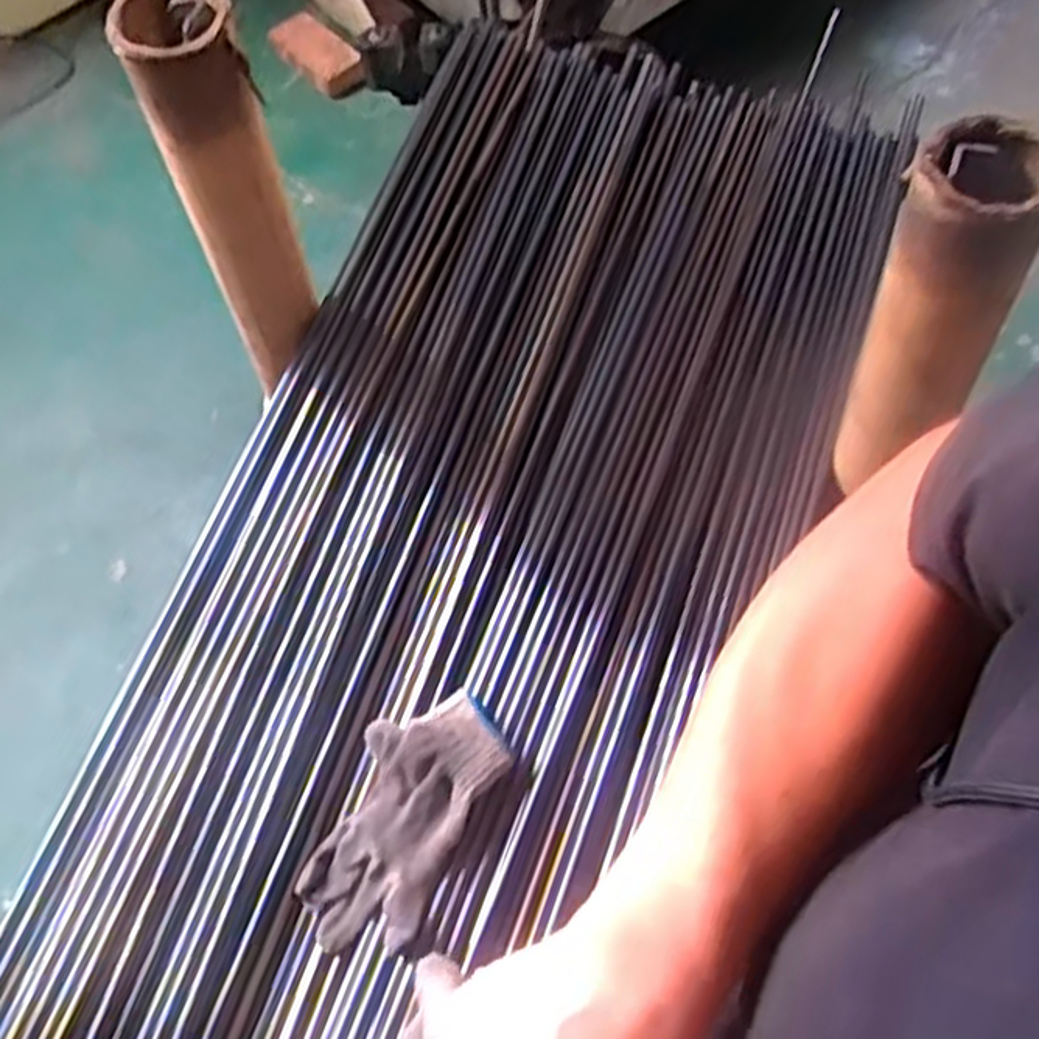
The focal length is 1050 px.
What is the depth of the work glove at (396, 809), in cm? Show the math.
Edges: (469, 693), (325, 954)
True size ~ 23.3 cm
Size in the image = sqrt((469 - 325)**2 + (954 - 693)**2) = 298 px
Distance from the camera = focal length * true size / size in the image = 1050 * 23.3 / 298 = 82.1 cm
